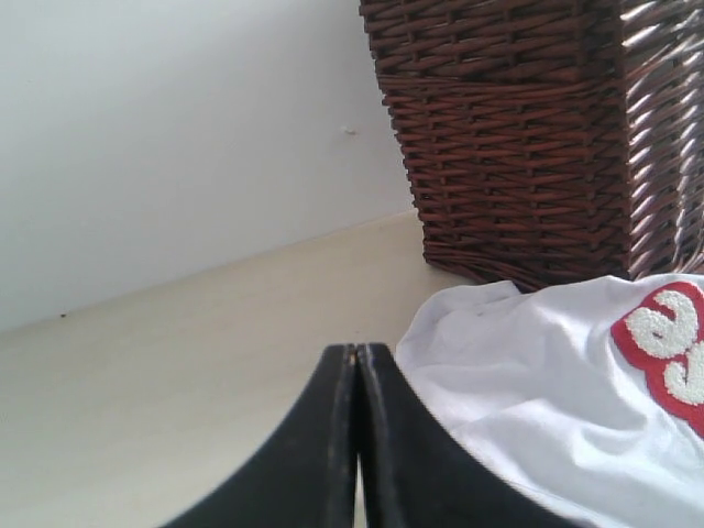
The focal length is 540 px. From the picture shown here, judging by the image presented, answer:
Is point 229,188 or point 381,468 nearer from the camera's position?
point 381,468

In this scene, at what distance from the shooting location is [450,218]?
0.506 m

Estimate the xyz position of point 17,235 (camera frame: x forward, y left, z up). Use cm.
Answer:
(59.3, 36.2, 0.4)

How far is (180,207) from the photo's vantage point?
62.4 centimetres

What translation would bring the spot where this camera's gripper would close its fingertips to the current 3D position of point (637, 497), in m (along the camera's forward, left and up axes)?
(0.157, -0.143, -0.099)

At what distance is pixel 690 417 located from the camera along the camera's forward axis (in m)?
0.308

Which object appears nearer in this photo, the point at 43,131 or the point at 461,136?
the point at 461,136

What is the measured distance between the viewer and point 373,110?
631 millimetres

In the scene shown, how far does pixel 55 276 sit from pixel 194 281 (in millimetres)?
151

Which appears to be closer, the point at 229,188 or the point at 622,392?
the point at 622,392

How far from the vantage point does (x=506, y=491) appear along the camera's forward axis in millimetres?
65

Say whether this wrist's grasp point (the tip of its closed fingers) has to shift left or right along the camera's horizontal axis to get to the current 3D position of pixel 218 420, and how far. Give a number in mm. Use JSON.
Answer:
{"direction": "left", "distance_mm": 108}

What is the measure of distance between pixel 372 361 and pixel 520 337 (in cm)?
29.6

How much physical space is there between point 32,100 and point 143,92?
0.341 feet

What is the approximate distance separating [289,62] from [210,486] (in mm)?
417

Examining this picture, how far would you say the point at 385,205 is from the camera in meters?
0.689

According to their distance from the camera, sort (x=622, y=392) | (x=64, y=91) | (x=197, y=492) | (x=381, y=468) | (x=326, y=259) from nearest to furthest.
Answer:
(x=381, y=468) → (x=622, y=392) → (x=197, y=492) → (x=64, y=91) → (x=326, y=259)

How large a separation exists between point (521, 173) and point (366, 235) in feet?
0.958

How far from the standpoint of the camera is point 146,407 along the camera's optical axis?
477 millimetres

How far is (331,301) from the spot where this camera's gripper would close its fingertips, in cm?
44.4

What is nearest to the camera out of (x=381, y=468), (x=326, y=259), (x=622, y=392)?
(x=381, y=468)

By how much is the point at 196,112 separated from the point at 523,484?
18.48 inches

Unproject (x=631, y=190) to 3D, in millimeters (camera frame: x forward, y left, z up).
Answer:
(362, -186, 32)

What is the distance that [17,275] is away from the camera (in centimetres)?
61.3

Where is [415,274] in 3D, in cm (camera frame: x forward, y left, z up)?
(57.4, -6.9, -3.7)

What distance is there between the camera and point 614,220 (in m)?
0.380

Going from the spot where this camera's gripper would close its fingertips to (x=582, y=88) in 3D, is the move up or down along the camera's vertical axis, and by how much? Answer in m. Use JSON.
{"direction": "up", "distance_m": 0.125}
